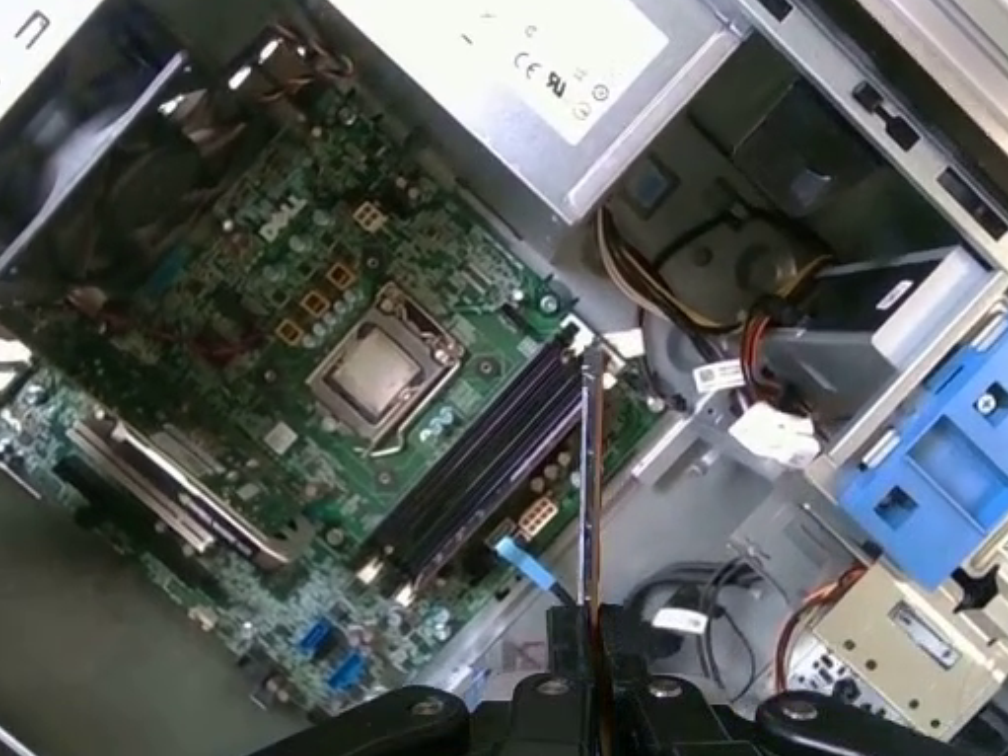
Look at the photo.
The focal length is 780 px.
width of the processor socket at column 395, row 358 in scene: 0.066 m.
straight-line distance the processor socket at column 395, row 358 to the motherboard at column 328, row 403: 0.039 m.
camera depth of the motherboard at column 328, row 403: 0.379 m.
